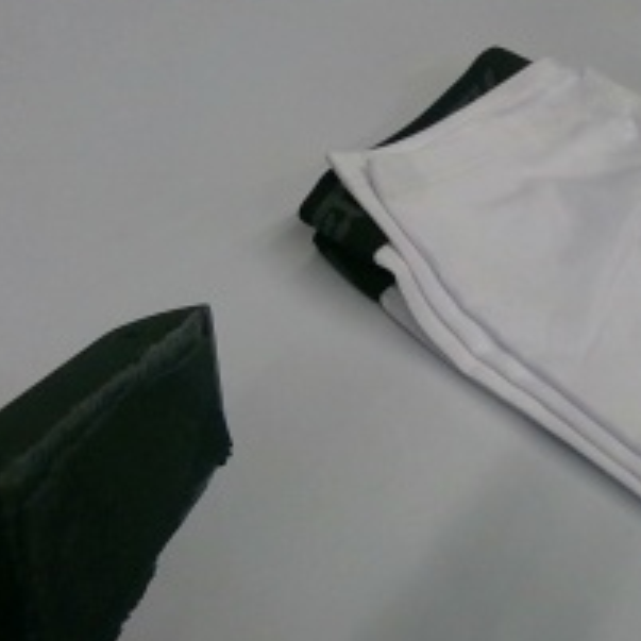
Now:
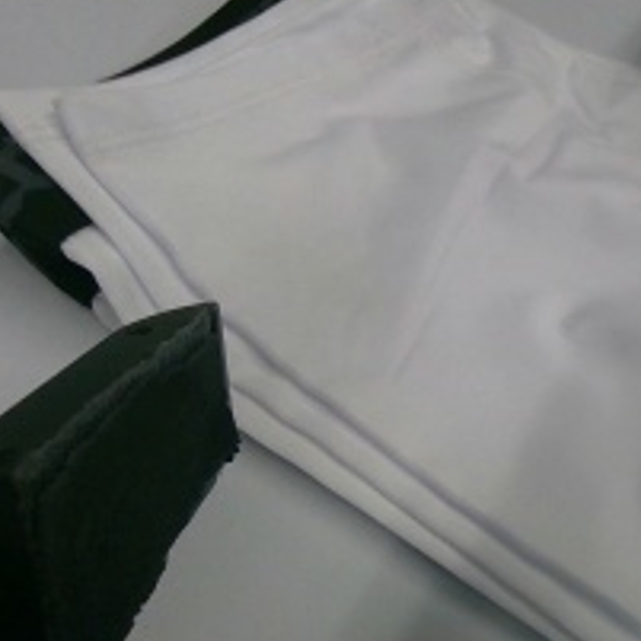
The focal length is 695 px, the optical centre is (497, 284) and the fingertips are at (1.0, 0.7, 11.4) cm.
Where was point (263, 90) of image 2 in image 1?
[477, 156]
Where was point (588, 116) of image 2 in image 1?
out of view
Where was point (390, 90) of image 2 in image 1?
[566, 158]
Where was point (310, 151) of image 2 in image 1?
[515, 200]
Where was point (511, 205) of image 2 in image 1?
out of view
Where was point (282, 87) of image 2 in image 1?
[490, 154]
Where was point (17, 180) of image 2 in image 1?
[345, 211]
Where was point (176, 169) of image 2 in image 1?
[426, 209]
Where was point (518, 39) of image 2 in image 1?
out of view
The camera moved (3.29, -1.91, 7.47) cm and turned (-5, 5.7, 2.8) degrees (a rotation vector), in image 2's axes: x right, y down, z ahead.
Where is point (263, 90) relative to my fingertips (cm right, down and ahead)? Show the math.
Match in image 1: (477, 156)
Lens distortion: small
With the camera's turn undone = (477, 156) rotated by (5, -5.7, -2.8) degrees = (398, 94)
Disparity in x = 398 - 263 = 135 px
Pixels from centre = 398 - 497 = -99 px
Depth = (focal length * move right - pixels from centre * move ahead) / disparity = (695 * 3.29 - (-99) * 7.47) / 135 = (2286.55 - (-739.53)) / 135 = 3026.08 / 135 = 22.4 cm
Right of the camera = (x - centre x) * depth / focal length = (263 - 497) * 22.4 / 695 = -7.5 cm
Down from the camera = (y - centre y) * depth / focal length = (90 - 284) * 22.4 / 695 = -6.3 cm
From the fingertips = (right, down, depth) - fingertips = (-7.5, -6.3, 22.4) - (1.0, 0.7, 11.4) = (-8.5, -7.0, 11.0) cm
Between the fingers? no
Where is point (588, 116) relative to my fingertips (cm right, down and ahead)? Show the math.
Match in image 1: out of view, so can't triangulate
Depth ≈ 25.7 cm
Right of the camera = (x - centre x) * depth / focal length = (588 - 497) * 25.7 / 695 = 3.4 cm
Down from the camera = (y - centre y) * depth / focal length = (116 - 284) * 25.7 / 695 = -6.2 cm
From the fingertips = (right, down, depth) - fingertips = (3.4, -6.2, 25.7) - (1.0, 0.7, 11.4) = (2.4, -6.9, 14.3) cm
Between the fingers? no
